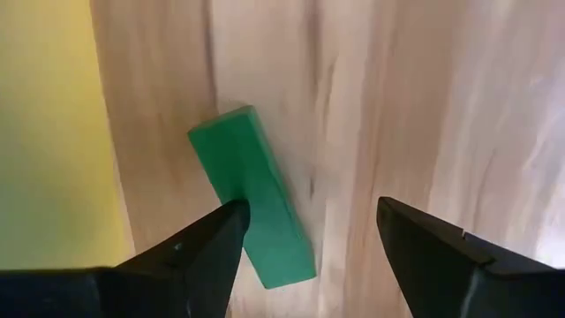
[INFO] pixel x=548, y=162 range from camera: 106mm
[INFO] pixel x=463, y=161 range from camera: 106mm
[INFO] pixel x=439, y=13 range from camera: 87mm
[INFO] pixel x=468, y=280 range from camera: 61mm
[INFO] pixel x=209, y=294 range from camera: 73mm
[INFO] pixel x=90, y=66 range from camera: 91mm
